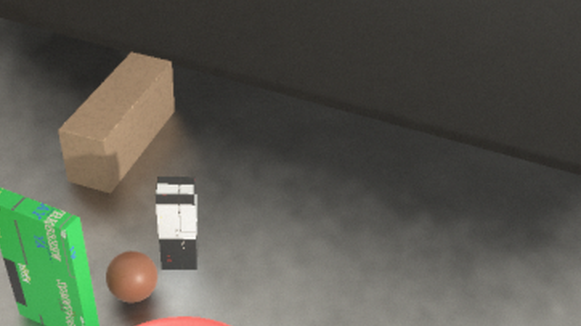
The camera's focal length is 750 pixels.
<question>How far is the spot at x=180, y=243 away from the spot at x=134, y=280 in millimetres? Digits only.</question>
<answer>47</answer>
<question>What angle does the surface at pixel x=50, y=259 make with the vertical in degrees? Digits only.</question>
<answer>0</answer>
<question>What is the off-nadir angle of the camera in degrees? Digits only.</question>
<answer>51</answer>
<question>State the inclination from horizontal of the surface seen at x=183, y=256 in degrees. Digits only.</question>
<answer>90</answer>
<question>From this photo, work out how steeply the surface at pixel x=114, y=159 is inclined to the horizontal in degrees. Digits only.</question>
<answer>90</answer>
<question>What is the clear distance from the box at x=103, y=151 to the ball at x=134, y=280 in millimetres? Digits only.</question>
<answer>94</answer>
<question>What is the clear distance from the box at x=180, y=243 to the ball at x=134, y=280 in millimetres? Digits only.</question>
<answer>11</answer>
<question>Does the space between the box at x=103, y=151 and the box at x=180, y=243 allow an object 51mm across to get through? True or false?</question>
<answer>true</answer>
